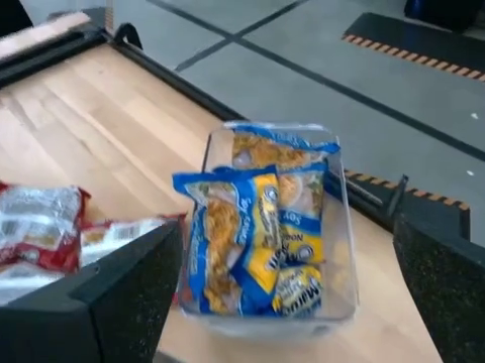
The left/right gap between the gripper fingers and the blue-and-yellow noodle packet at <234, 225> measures 32 mm left.
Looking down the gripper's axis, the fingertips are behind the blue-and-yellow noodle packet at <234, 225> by 173 mm.
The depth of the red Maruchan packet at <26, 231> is 387 mm.
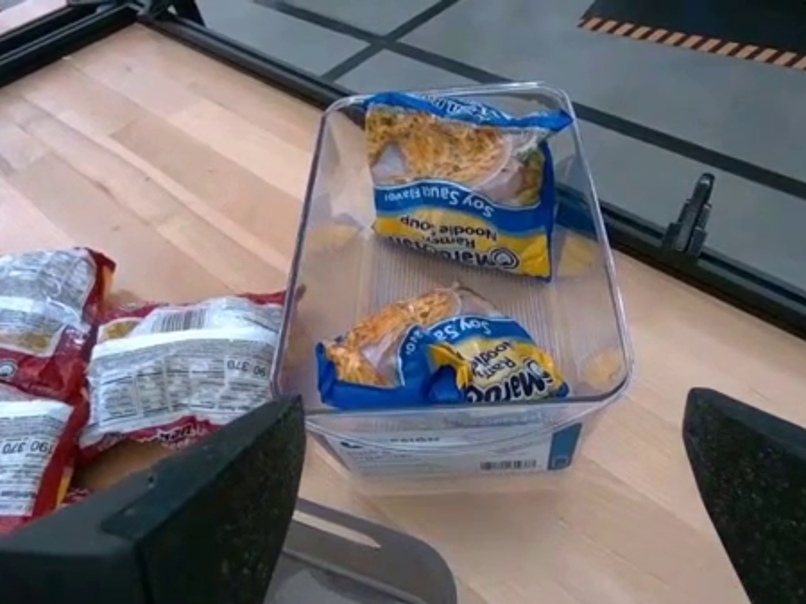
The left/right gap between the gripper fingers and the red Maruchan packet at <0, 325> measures 289 mm left.
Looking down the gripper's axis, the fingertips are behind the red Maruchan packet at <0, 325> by 242 mm.
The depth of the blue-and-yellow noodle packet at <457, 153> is 357 mm.
